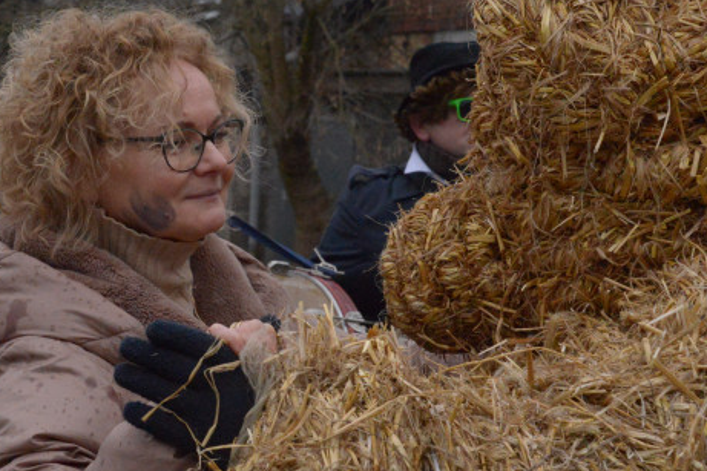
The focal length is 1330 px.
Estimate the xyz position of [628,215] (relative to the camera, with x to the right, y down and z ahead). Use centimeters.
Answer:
(37, -3, 185)

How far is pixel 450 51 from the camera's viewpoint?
13.2ft

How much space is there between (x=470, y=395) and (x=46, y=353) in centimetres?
70

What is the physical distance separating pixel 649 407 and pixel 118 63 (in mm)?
1081

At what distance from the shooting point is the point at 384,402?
4.62ft

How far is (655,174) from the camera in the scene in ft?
5.94

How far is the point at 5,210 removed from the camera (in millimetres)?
2138

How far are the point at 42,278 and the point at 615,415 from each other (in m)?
0.93

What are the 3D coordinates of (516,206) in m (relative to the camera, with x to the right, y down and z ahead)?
(0.23, -0.04, 1.97)

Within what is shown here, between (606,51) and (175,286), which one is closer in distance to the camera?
(606,51)

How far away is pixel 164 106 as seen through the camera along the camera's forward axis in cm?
209

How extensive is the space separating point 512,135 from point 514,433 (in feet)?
2.27

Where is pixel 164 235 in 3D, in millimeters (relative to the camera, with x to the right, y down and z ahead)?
(-300, 0, 2101)

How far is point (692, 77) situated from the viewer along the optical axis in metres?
1.80

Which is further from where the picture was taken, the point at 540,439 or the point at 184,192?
the point at 184,192

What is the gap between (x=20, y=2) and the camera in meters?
12.7

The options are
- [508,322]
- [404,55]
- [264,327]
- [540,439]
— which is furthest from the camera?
[404,55]

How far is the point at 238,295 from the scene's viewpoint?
236cm

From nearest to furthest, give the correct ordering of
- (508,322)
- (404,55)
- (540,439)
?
(540,439)
(508,322)
(404,55)

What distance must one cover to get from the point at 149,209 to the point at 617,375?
2.95ft

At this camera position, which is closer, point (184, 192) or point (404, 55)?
point (184, 192)

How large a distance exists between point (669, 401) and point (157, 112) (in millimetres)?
999

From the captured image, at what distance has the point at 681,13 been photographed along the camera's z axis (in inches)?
71.8
